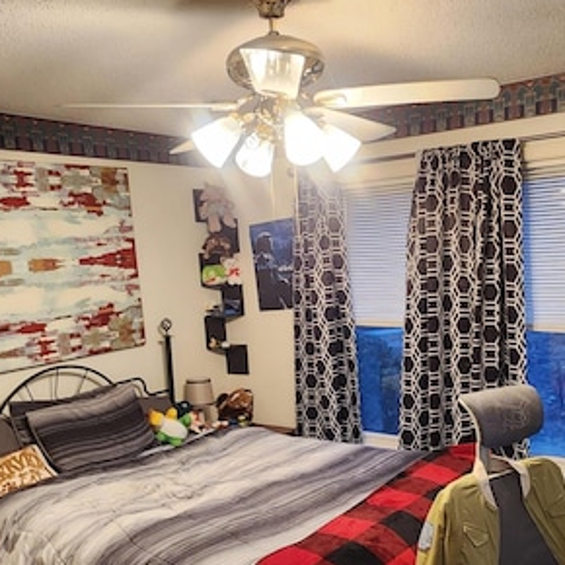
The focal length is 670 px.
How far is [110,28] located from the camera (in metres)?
2.59

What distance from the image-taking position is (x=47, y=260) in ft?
13.0

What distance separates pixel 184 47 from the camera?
2.81 m

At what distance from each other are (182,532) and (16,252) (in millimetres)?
2053

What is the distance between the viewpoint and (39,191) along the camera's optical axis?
156 inches

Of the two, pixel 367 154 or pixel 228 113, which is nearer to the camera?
pixel 228 113

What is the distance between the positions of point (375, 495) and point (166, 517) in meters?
0.87

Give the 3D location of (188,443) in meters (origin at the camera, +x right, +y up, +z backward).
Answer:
(-0.54, -0.94, -3.82)

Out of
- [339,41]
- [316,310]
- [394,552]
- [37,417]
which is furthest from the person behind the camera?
[316,310]

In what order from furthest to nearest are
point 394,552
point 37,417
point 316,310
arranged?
point 316,310
point 37,417
point 394,552

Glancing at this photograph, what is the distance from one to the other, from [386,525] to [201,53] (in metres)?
2.01

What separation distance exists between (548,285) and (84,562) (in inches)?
106

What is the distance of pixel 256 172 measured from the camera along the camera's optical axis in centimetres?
263

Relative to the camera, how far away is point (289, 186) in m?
4.52

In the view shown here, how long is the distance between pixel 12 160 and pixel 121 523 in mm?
2197

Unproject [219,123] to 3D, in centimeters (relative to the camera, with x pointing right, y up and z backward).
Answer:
(-21, 53, -246)

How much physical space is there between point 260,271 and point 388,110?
1370mm

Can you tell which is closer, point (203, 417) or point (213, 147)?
point (213, 147)

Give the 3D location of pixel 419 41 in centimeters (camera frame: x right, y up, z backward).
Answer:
(55, 93, -282)

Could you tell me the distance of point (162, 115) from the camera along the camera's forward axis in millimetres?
4037

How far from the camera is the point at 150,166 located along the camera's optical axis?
456 centimetres

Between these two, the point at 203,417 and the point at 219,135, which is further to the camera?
the point at 203,417

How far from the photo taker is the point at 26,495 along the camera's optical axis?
3051 millimetres
